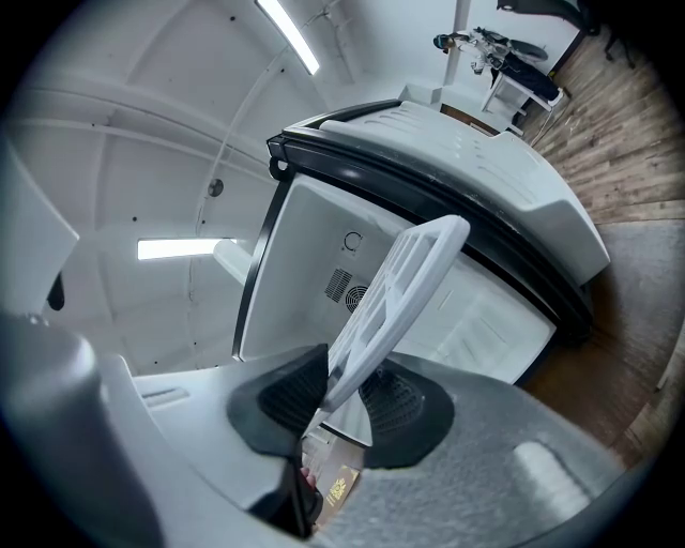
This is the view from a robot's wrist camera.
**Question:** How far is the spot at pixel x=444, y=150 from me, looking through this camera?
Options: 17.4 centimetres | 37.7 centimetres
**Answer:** 17.4 centimetres

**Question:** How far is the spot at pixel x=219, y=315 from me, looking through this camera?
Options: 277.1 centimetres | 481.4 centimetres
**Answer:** 277.1 centimetres

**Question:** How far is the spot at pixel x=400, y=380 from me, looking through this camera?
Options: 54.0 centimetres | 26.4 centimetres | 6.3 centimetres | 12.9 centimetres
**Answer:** 6.3 centimetres

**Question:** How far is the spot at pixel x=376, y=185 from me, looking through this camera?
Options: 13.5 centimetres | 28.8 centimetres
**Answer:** 13.5 centimetres

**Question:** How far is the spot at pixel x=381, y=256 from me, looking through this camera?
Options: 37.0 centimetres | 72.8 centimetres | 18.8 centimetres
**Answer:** 37.0 centimetres

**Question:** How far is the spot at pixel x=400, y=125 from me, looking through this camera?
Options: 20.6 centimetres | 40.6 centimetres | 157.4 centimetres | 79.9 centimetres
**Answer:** 20.6 centimetres

